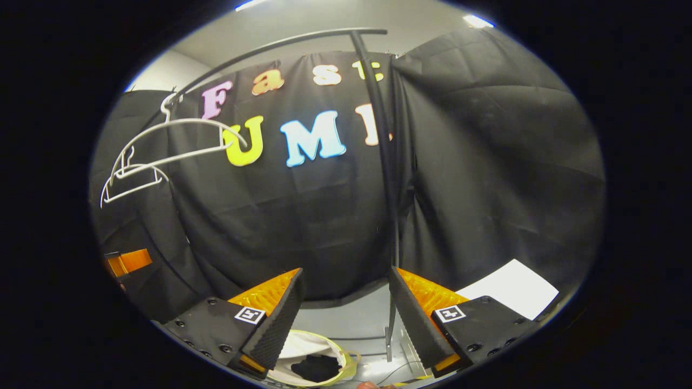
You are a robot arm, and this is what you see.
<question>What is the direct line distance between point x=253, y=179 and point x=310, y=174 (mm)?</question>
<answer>341</answer>
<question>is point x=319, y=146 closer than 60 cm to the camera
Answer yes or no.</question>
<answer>No.</answer>
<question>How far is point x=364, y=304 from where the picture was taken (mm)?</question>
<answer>959</answer>
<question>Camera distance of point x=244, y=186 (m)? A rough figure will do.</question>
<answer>0.89</answer>
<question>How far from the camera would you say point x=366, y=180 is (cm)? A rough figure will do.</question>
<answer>95</answer>
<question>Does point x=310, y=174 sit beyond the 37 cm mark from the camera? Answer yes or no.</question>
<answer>Yes.</answer>
